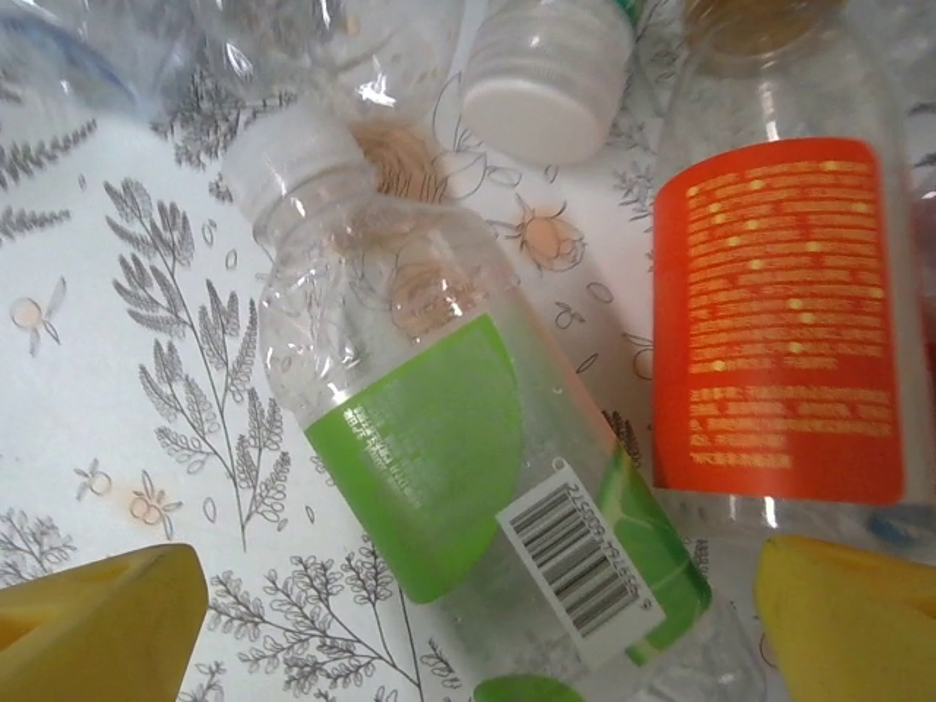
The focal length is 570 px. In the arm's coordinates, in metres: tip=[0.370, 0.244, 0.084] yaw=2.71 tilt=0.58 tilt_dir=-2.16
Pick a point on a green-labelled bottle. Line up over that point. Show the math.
Green-labelled bottle: at (439, 468)
Going straight down, the gripper lands at: (472, 554)
Error right in the picture ≈ -0.006 m
Error up in the picture ≈ 0.016 m
Picture right, in the arm's axes = (cos(yaw), sin(yaw)) = (cos(2.71), sin(2.71)) = (-0.908, 0.418)
Picture up, in the arm's axes = (-sin(yaw), cos(yaw)) = (-0.418, -0.908)
Move = error right × picture right + error up × picture up = -0.006 × (-0.908, 0.418) + 0.016 × (-0.418, -0.908) = (-0.001, -0.017) m
Goal = tip + move = (0.370, 0.244) + (-0.001, -0.017) = (0.369, 0.227) m
Distance to move = √((-0.001)² + (-0.017)²) = 0.017 m
Lined up before moving (within 0.02 m)? 0.017 < 0.02, so yes
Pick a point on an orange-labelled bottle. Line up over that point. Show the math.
Orange-labelled bottle: at (775, 322)
Going straight down, the gripper lands at: (472, 554)
Error right in the picture ≈ 0.062 m
Error up in the picture ≈ 0.043 m
Picture right, in the arm's axes = (cos(yaw), sin(yaw)) = (cos(2.71), sin(2.71)) = (-0.908, 0.418)
Picture up, in the arm's axes = (-sin(yaw), cos(yaw)) = (-0.418, -0.908)
Move = error right × picture right + error up × picture up = 0.062 × (-0.908, 0.418) + 0.043 × (-0.418, -0.908) = (-0.074, -0.013) m
Goal = tip + move = (0.370, 0.244) + (-0.074, -0.013) = (0.296, 0.231) m
Distance to move = √((-0.074)² + (-0.013)²) = 0.075 m
Lined up before moving (within 0.02 m)? 0.075 ≥ 0.02, so no
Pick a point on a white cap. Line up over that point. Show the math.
White cap: at (541, 81)
Going straight down, the gripper lands at: (472, 554)
Error right in the picture ≈ 0.019 m
Error up in the picture ≈ 0.104 m
Picture right, in the arm's axes = (cos(yaw), sin(yaw)) = (cos(2.71), sin(2.71)) = (-0.908, 0.418)
Picture up, in the arm's axes = (-sin(yaw), cos(yaw)) = (-0.418, -0.908)
Move = error right × picture right + error up × picture up = 0.019 × (-0.908, 0.418) + 0.104 × (-0.418, -0.908) = (-0.061, -0.086) m
Goal = tip + move = (0.370, 0.244) + (-0.061, -0.086) = (0.309, 0.158) m
Distance to move = √((-0.061)² + (-0.086)²) = 0.105 m
Lined up before moving (within 0.02 m)? 0.105 ≥ 0.02, so no
